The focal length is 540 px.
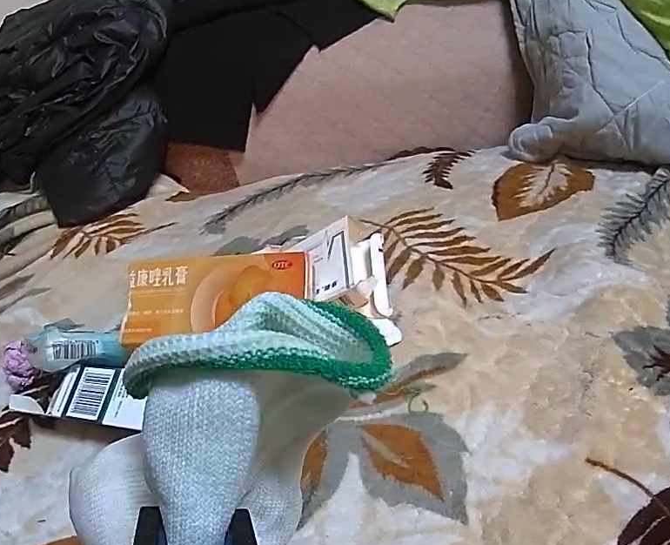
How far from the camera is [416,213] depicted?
0.460 metres

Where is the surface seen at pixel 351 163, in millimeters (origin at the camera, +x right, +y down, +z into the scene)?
(23, -131, 638)

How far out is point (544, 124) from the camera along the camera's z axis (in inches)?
20.93

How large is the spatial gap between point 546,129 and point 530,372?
34.4cm

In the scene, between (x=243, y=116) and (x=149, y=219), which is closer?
(x=149, y=219)

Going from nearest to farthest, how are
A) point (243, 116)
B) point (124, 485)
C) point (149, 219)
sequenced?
point (124, 485)
point (149, 219)
point (243, 116)

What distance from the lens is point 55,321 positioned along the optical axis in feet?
1.234

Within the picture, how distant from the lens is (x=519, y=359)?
11.37 inches

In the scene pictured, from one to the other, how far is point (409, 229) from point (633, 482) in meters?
0.270

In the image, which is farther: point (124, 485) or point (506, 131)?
point (506, 131)

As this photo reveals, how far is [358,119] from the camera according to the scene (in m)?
0.625

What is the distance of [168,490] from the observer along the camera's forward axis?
0.346 feet

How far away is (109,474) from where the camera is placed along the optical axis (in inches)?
4.60

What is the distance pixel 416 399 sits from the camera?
0.268 m

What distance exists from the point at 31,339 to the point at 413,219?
0.310m

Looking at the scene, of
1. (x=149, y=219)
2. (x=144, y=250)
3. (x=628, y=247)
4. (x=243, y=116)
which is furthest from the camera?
(x=243, y=116)

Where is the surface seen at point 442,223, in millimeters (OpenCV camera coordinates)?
(90, -42, 439)

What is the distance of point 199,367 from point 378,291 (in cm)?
18.0

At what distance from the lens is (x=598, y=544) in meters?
0.181

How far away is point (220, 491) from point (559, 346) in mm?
242

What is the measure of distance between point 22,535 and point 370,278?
0.222m

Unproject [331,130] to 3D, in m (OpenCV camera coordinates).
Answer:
(0.003, -0.169, 0.626)
